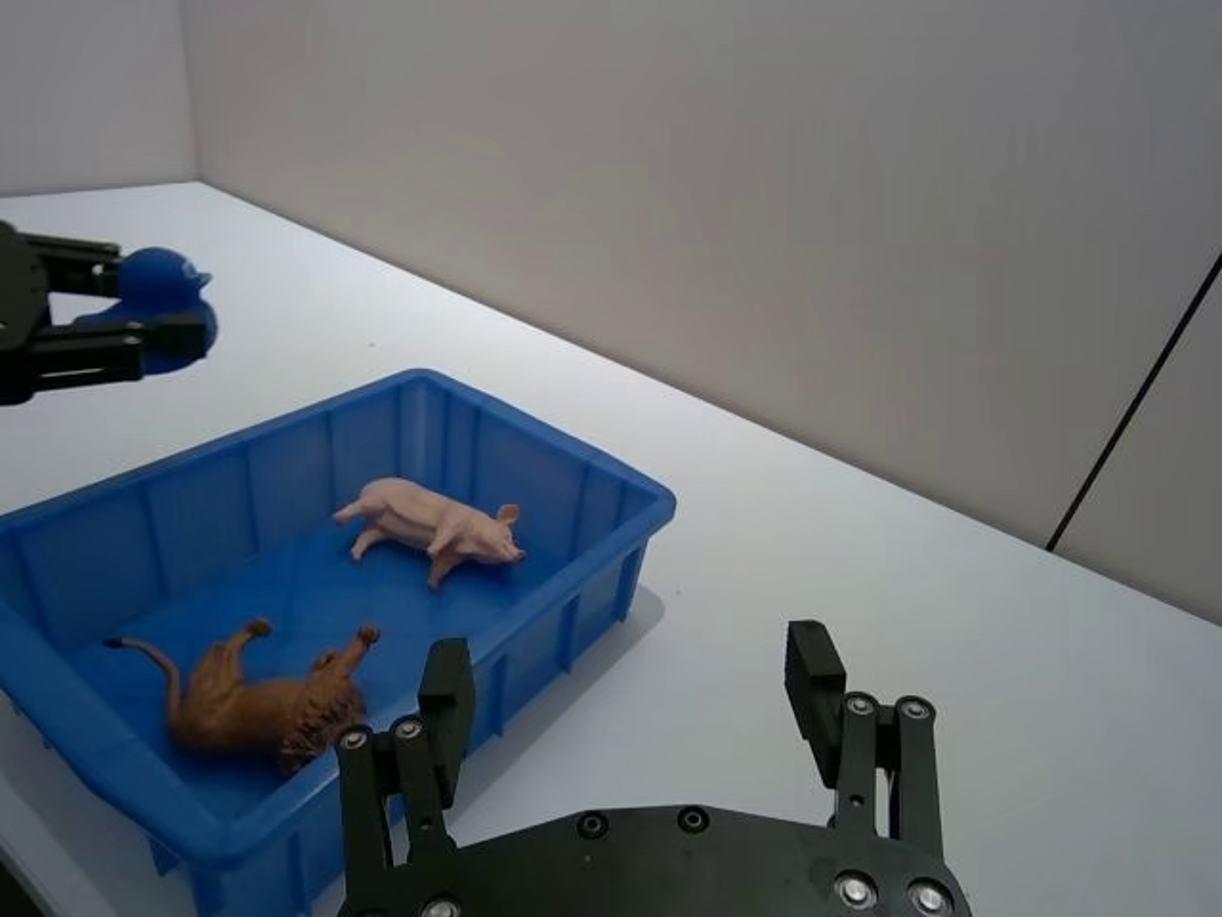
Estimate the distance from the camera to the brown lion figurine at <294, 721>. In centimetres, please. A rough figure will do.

It's roughly 27 centimeters from the lens.

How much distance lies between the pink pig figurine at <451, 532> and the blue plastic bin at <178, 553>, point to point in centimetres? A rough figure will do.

Approximately 12 centimeters.

